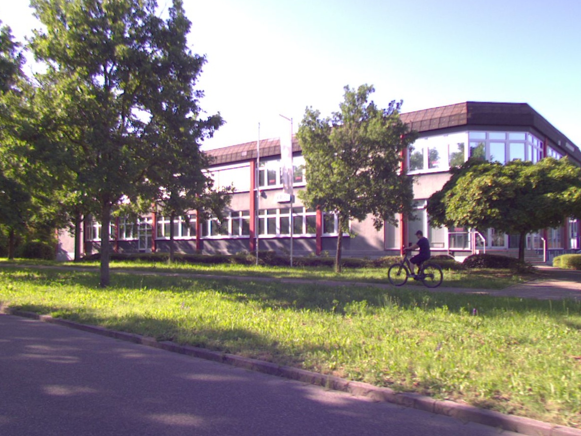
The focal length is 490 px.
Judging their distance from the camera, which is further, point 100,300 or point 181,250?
point 181,250

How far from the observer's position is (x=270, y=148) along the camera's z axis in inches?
1372

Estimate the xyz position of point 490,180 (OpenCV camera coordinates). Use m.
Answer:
(6.89, -1.26, 17.18)

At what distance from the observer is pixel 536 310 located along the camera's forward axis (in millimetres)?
10084

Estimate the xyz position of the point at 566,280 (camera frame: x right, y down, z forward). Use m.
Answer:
(9.64, 2.11, 17.36)

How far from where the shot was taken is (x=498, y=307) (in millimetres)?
10291

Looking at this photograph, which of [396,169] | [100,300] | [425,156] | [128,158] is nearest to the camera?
[100,300]

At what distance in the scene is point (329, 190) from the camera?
19607mm

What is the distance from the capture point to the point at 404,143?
2015 cm

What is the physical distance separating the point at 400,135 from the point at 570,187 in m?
6.80

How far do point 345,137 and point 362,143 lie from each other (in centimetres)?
102

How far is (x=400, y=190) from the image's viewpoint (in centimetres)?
1953

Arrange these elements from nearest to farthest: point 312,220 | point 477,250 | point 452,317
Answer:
1. point 452,317
2. point 477,250
3. point 312,220

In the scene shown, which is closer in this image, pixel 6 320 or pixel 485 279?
pixel 6 320

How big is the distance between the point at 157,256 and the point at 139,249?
423 inches

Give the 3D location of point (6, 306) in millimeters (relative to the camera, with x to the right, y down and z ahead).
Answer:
(-6959, 2113, 11953)

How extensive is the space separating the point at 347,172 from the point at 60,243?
43338mm

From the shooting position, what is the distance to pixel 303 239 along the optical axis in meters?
33.0

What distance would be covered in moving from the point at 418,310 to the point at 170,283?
1027cm

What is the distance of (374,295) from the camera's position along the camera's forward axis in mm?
12330

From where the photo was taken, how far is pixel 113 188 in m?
14.9

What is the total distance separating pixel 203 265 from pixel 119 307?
61.1 ft

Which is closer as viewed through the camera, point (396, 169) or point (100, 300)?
point (100, 300)
